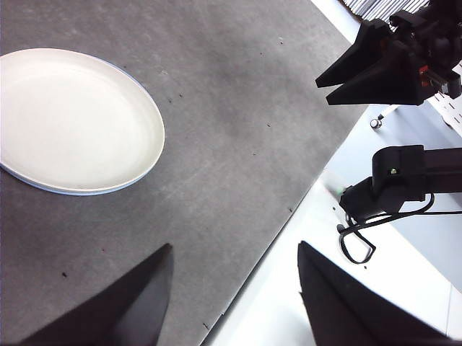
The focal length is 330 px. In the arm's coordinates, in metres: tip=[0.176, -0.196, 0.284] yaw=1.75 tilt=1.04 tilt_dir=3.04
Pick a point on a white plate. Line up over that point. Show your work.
White plate: at (73, 119)
Where the gripper would land: below the picture
Gap right in the picture ~ -0.107 m
Gap up in the picture ~ 0.239 m
Picture right, in the arm's axes = (cos(yaw), sin(yaw)) = (cos(1.75), sin(1.75)) = (-0.178, 0.984)
Picture up, in the arm's axes = (-sin(yaw), cos(yaw)) = (-0.984, -0.178)
Move = gap right * picture right + gap up * picture up = -0.107 * (-0.178, 0.984) + 0.239 * (-0.984, -0.178) = (-0.216, -0.148) m
Target = tip + move = (0.176, -0.196) + (-0.216, -0.148) = (-0.040, -0.344) m
Length of the move = sqrt((-0.216)**2 + (-0.148)**2) = 0.262 m
Lined up before the move (within 0.02 m)? 0.262 >= 0.02, so no
